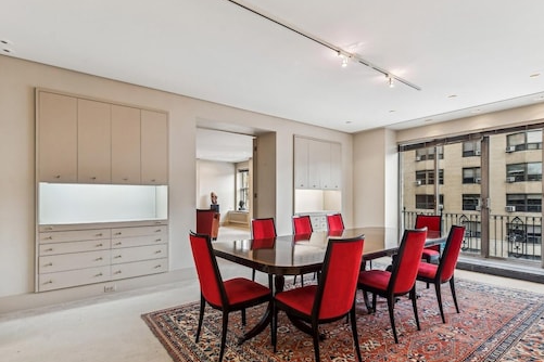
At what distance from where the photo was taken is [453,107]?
199 inches

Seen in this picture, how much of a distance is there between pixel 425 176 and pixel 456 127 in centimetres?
116

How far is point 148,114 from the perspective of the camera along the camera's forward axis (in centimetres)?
408

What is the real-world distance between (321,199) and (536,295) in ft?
14.2

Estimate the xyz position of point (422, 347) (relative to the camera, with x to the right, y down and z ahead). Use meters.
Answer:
(1.25, 1.39, 2.39)

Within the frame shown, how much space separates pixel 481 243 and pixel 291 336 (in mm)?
4800

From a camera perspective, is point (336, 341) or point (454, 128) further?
point (454, 128)

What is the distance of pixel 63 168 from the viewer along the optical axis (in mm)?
3426

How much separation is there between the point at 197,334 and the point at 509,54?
164 inches

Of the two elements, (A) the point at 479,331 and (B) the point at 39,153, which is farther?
(B) the point at 39,153

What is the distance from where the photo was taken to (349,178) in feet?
22.9

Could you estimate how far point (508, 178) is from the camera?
17.8 ft

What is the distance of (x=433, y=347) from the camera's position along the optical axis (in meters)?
2.39

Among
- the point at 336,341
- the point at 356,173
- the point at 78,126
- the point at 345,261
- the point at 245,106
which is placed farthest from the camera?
the point at 356,173

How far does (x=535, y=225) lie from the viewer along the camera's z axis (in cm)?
533

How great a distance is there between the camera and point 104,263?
3616 millimetres

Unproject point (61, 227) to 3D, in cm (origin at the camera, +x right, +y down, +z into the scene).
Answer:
(-244, 54, 335)

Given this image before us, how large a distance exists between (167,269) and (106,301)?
2.91 ft

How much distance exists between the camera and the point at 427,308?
3.23m

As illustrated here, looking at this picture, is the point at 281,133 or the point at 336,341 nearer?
the point at 336,341

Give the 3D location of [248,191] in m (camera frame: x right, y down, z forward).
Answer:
(-1.00, 0.45, 12.13)

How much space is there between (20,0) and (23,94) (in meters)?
1.34

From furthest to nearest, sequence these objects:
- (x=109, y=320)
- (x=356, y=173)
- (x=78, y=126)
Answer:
1. (x=356, y=173)
2. (x=78, y=126)
3. (x=109, y=320)
